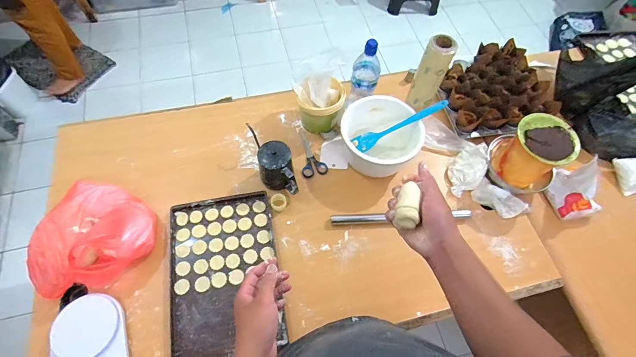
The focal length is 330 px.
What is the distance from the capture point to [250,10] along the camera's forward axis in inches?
94.12

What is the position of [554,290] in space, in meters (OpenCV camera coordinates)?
(0.579, 0.274, 0.809)

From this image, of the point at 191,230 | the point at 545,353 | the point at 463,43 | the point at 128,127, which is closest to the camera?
the point at 545,353

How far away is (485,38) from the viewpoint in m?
2.262

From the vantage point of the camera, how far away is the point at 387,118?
90.3 cm

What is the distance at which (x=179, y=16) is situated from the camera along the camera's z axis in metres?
2.334

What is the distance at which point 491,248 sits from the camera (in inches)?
32.82

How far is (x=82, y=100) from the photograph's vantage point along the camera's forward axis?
6.566ft

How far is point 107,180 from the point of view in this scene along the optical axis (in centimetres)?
85.9

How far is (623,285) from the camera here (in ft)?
2.794

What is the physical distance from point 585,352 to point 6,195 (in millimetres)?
2399

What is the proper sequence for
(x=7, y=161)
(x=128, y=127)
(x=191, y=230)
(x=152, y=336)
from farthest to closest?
(x=7, y=161)
(x=128, y=127)
(x=191, y=230)
(x=152, y=336)

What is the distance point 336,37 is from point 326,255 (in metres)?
2.001

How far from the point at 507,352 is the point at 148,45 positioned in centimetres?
250.2

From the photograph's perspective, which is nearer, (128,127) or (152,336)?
(152,336)

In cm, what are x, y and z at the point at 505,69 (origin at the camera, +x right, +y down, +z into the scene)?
(57.8, -33.6, 102.0)

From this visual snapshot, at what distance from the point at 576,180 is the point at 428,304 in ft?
1.711

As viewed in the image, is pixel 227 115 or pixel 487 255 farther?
pixel 227 115

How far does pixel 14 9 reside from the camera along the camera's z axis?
1.727 m

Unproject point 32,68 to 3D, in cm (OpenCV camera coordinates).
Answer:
(-166.1, -64.2, 192.4)

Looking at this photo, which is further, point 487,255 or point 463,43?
point 463,43

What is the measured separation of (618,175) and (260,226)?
3.328 ft

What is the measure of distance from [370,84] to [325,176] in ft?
0.908
